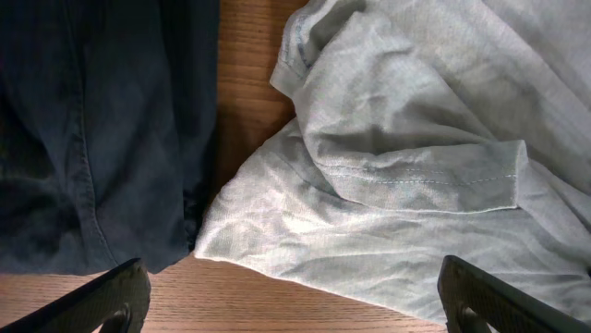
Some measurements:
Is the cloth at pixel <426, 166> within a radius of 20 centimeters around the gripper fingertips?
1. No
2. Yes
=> 2
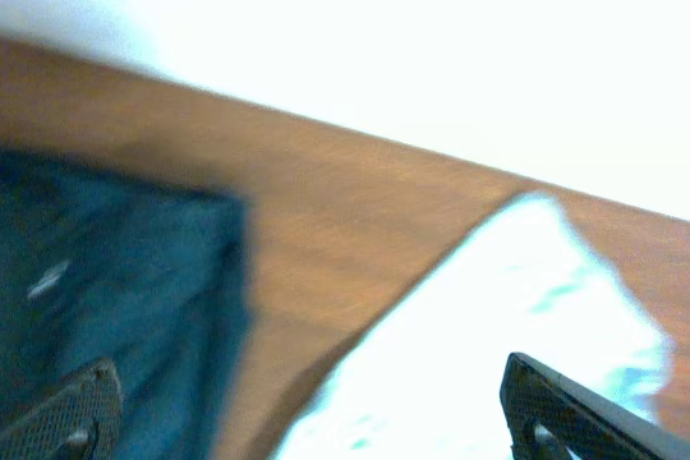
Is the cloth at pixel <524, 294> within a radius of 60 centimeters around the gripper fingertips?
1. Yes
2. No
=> 1
